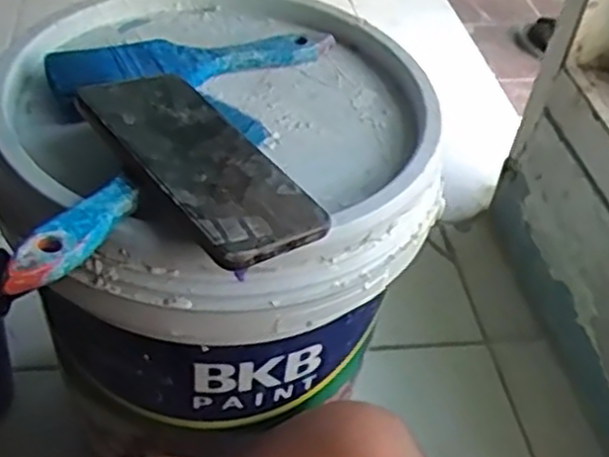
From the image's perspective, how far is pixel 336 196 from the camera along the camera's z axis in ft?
1.506

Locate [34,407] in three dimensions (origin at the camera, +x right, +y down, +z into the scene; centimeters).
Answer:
(-28.3, 18.7, 77.6)

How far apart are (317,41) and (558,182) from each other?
39.3 centimetres

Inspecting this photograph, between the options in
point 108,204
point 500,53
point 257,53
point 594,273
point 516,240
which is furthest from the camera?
point 500,53

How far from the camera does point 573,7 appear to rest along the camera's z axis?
785 millimetres

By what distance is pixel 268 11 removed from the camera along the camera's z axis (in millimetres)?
602

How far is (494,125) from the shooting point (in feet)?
4.372

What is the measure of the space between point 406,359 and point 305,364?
33.5 centimetres

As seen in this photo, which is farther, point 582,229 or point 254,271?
point 582,229

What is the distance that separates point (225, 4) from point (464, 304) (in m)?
0.477

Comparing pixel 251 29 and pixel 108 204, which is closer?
pixel 108 204

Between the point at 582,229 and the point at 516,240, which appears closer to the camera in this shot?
the point at 582,229

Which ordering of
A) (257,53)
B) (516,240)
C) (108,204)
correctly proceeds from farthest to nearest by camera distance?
(516,240)
(257,53)
(108,204)

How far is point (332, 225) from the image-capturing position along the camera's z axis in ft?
1.345

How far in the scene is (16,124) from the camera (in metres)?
0.474

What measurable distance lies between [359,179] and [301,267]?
83 mm

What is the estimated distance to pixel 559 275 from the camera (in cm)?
83.4

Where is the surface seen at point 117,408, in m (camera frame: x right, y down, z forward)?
(-0.135, 0.130, 0.538)

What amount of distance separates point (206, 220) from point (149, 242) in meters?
0.043

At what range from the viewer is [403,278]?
88.4cm

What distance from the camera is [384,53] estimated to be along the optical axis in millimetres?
563

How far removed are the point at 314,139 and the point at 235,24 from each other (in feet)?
0.458

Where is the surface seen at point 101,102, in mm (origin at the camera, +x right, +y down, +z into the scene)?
(-120, -74, 439)
